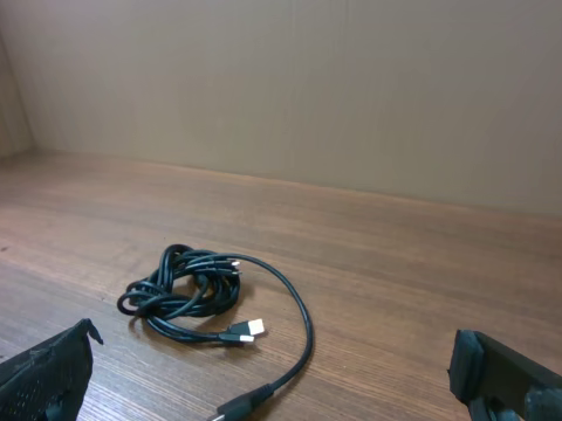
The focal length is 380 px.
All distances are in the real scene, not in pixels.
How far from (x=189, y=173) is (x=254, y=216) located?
24.5 cm

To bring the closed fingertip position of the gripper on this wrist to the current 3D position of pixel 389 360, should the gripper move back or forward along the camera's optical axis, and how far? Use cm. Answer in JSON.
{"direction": "forward", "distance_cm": 22.5}

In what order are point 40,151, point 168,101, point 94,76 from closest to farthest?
point 168,101 < point 94,76 < point 40,151

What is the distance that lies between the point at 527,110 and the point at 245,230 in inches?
16.07

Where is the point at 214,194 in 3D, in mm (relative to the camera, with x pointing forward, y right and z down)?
(649, -113, -27)

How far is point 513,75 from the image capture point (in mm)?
488

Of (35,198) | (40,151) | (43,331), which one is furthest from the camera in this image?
(40,151)

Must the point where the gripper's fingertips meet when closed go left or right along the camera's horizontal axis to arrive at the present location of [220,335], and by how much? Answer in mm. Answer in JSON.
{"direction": "left", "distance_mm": 53}

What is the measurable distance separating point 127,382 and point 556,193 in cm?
57.4

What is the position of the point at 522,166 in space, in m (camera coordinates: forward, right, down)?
(0.526, 0.336, -0.061)

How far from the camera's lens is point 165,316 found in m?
0.34

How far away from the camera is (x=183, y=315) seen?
0.34 metres

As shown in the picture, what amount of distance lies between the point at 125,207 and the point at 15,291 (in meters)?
0.22

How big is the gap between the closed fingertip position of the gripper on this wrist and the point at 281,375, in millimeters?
238

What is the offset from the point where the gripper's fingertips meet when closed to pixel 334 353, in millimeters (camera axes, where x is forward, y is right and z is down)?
(234, 47, 90)

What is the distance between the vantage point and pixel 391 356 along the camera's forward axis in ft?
1.06

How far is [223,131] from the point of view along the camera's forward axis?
717 mm

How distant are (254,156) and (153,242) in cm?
27.4

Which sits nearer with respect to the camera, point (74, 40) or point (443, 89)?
point (443, 89)

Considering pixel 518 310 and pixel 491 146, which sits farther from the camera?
pixel 491 146

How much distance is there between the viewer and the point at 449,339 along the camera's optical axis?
338mm

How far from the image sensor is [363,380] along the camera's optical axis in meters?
0.30

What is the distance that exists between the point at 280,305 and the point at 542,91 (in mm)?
427

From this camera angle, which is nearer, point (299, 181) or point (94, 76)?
point (299, 181)

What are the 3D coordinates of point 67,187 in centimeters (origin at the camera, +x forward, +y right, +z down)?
(71.0, -40.4, -4.3)

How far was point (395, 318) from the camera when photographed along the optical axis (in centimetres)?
36.5

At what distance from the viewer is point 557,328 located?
34.4 cm
